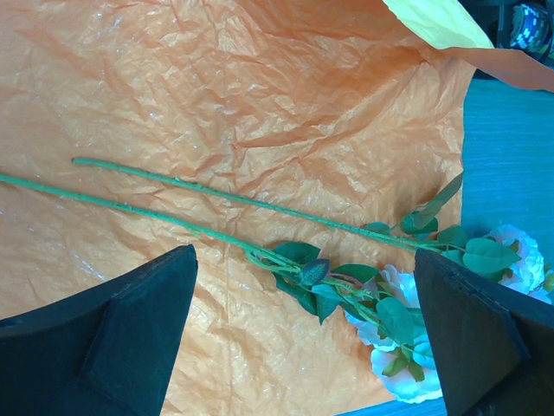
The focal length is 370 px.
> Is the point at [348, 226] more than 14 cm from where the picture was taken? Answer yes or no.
yes
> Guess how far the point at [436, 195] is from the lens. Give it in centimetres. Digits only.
36.9
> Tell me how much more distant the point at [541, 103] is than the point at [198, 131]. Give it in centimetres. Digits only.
10.7
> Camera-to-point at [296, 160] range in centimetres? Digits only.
33.6
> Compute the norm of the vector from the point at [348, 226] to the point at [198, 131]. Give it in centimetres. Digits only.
15.4
